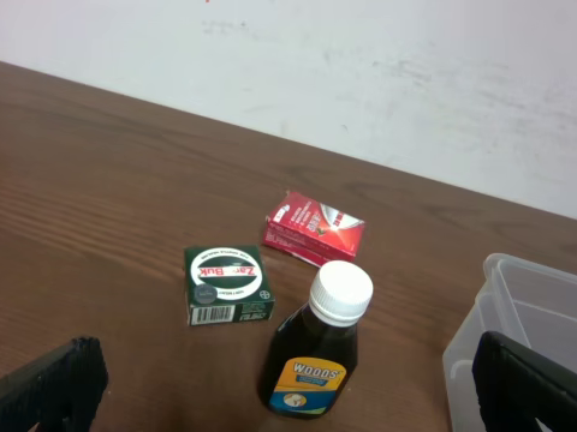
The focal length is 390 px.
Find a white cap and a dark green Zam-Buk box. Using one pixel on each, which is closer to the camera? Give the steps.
White cap: at (343, 287), depth ≈ 19.5 cm
Dark green Zam-Buk box: at (231, 298), depth ≈ 28.7 cm
Comparison: 19.5 < 28.7
Answer: white cap
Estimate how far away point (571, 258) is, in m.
0.503
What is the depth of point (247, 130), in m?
0.601
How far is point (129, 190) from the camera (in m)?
0.410
